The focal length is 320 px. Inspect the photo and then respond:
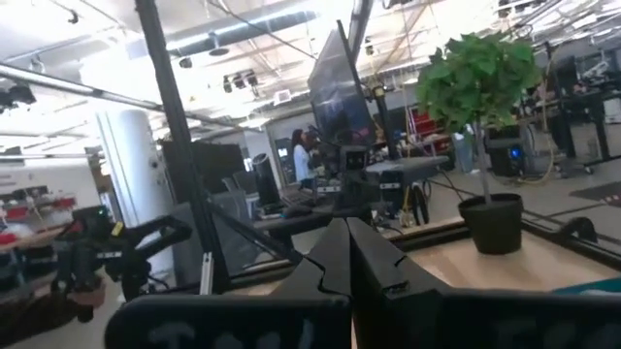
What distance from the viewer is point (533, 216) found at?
3111mm

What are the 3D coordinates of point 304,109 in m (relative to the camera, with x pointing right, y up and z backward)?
(-0.108, 1.017, -4.712)

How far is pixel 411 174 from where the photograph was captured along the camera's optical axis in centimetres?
118.2

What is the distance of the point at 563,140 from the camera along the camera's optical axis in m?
4.466

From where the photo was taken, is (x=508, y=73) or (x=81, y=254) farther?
(x=81, y=254)

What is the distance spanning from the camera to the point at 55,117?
3982mm

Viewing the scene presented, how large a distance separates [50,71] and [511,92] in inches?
178.08

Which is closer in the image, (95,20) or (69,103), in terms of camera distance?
(95,20)

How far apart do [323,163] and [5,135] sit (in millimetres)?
4785

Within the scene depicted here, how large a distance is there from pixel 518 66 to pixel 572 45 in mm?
5295

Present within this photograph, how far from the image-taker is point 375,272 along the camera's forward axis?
72mm

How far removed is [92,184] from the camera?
13.949 ft

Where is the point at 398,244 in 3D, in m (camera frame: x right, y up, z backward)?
(0.215, -0.167, -0.776)

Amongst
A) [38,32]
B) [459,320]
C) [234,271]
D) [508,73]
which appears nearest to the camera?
[459,320]

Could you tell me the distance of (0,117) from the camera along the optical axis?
3686 mm

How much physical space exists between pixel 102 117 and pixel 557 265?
437.6cm

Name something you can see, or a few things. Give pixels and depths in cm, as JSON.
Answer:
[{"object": "plant", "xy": [481, 87], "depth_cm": 55.4}]

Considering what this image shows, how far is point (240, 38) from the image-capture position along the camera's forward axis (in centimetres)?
374.1
